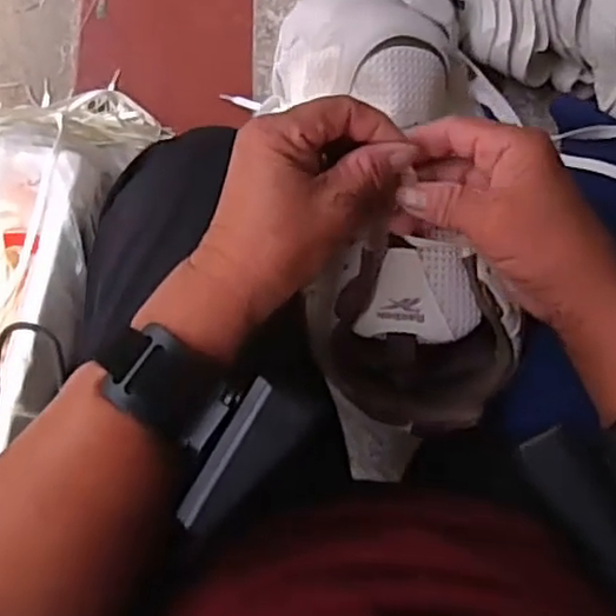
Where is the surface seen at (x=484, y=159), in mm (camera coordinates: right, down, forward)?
(86, -74, 370)

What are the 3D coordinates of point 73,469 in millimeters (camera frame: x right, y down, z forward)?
(-92, 60, 318)

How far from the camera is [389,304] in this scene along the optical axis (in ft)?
1.355

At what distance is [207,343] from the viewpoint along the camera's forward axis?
335 millimetres

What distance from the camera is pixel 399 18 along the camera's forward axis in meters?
0.419

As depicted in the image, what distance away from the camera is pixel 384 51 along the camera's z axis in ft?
1.347

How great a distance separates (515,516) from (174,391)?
0.570 feet

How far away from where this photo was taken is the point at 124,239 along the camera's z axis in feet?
1.472

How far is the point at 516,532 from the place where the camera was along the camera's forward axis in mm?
365

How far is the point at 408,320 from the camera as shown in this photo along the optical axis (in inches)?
16.32

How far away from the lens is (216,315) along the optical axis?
0.333 metres

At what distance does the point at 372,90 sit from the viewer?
0.414 metres

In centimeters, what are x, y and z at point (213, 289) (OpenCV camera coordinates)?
(-4.1, -1.0, 33.2)
